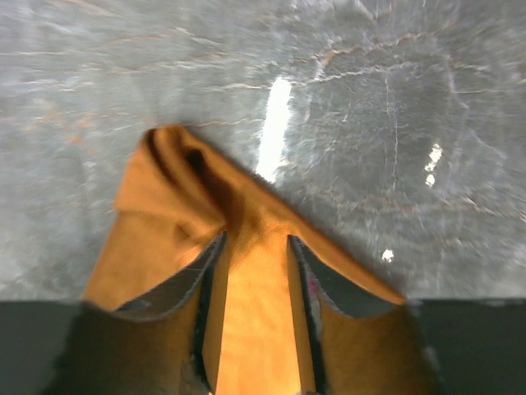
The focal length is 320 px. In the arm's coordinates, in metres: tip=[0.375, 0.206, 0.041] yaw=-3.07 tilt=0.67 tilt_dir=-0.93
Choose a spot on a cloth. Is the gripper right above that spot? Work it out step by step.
Cloth: at (182, 195)
Going straight down, the gripper lands at: (277, 221)
Gap right in the image: about -0.051 m
Gap up in the image: about 0.014 m
Image right, in the arm's axes = (cos(yaw), sin(yaw)) = (cos(-3.07), sin(-3.07)) = (-0.997, -0.072)
Image up, in the arm's axes = (-sin(yaw), cos(yaw)) = (0.072, -0.997)
Move = gap right * image right + gap up * image up = -0.051 * (-0.997, -0.072) + 0.014 * (0.072, -0.997) = (0.052, -0.010) m
Target = tip + move = (0.375, 0.206) + (0.052, -0.010) = (0.427, 0.196) m
Distance to move = sqrt(0.052^2 + (-0.010)^2) = 0.053 m
Lined up (within 0.02 m)? 0.053 >= 0.02, so no
